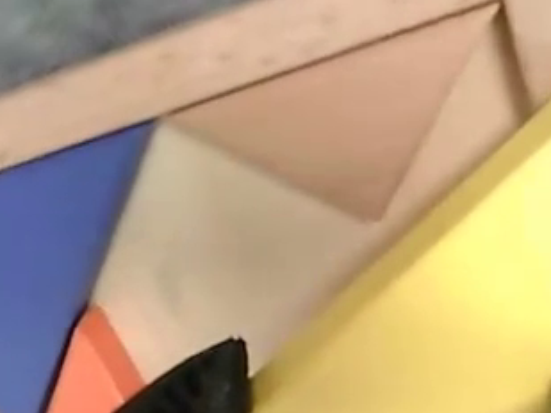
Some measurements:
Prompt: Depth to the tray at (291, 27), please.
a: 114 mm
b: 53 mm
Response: a

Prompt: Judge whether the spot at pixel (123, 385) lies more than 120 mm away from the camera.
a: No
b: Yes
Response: b

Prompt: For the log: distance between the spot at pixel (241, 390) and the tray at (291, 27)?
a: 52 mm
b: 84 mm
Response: a

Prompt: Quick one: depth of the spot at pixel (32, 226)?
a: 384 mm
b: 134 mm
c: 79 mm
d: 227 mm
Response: b

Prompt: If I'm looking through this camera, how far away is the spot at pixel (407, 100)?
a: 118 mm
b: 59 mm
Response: a

